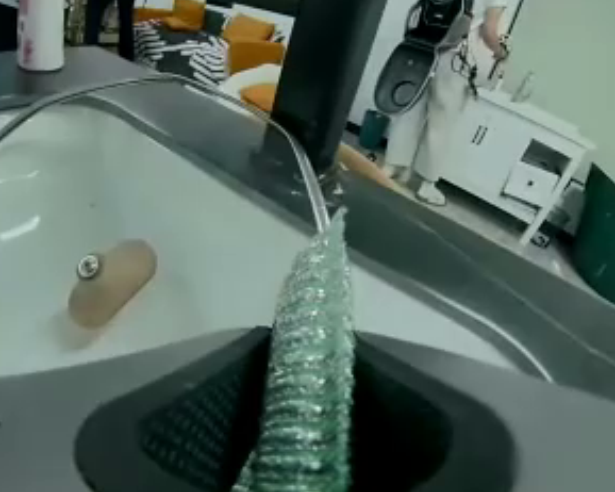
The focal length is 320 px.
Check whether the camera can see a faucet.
yep
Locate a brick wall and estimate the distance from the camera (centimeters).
I can't spot any brick wall.
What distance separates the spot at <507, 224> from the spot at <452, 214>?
around 48.6 centimeters
